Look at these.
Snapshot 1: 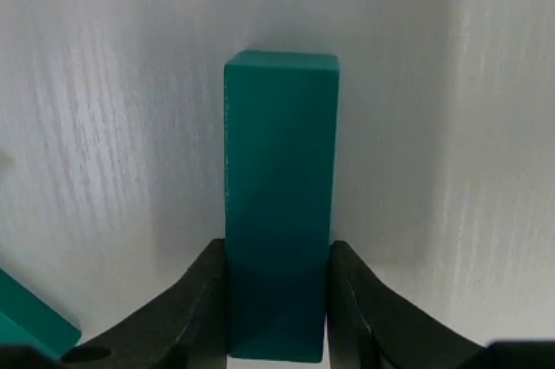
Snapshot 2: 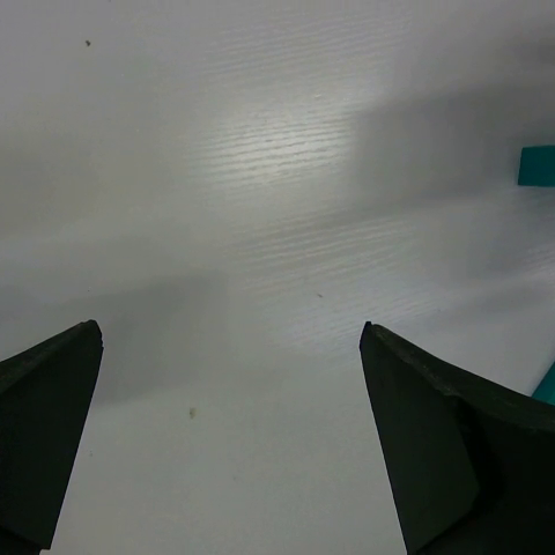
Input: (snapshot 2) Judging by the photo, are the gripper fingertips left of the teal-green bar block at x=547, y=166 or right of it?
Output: Left
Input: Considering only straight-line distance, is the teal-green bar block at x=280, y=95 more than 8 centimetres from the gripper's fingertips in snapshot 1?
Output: Nope
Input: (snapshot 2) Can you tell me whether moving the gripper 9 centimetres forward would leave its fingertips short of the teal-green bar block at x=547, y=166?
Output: Yep
